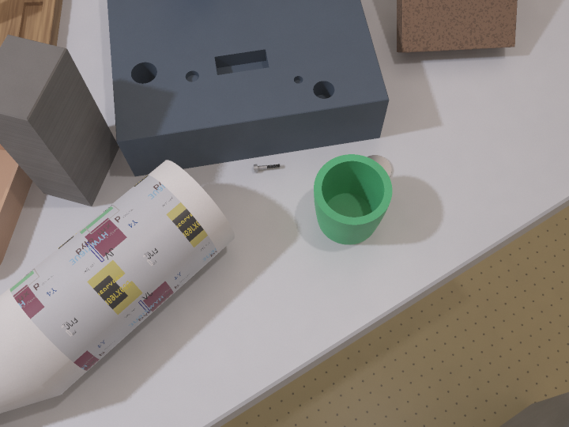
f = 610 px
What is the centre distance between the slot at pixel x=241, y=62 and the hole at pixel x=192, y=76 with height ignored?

35mm

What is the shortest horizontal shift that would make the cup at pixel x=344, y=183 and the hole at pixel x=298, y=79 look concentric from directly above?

85mm

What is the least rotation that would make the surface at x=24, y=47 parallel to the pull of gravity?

90°

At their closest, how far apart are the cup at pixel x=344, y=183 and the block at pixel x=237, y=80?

32mm

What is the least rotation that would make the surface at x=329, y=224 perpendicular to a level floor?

4°

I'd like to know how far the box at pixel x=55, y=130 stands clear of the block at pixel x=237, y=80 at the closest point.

9mm

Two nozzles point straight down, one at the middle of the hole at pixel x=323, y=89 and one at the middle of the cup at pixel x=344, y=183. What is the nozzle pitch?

72mm

